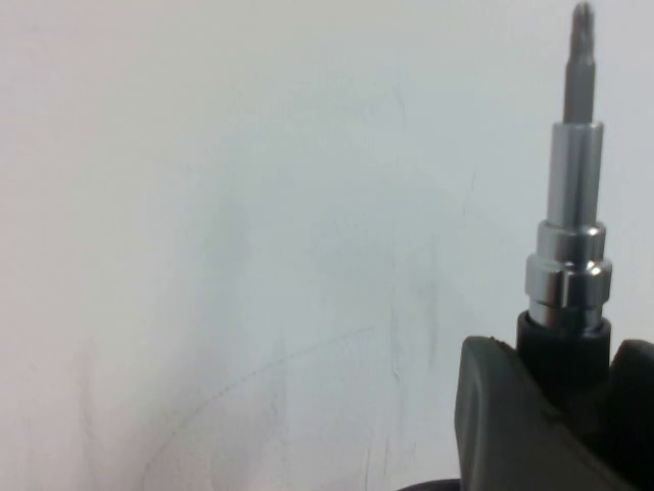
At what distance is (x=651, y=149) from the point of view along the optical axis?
9.62 inches

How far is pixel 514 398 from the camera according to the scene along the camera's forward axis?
3.39 inches

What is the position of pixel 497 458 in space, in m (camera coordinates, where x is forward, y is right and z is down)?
(0.069, 0.019, 0.022)

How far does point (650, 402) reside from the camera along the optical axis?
0.097m

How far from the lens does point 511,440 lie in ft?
0.243

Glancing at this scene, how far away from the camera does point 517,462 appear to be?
0.223ft

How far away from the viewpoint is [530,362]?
0.111 meters

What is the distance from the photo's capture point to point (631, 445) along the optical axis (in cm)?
10.3

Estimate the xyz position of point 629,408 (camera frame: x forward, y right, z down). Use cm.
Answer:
(10.3, 5.1, 2.5)

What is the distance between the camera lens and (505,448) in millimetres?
72

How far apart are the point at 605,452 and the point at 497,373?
3.4 cm

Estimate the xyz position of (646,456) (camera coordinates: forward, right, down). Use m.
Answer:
(0.098, 0.051, 0.031)

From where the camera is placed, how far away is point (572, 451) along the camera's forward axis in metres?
0.072
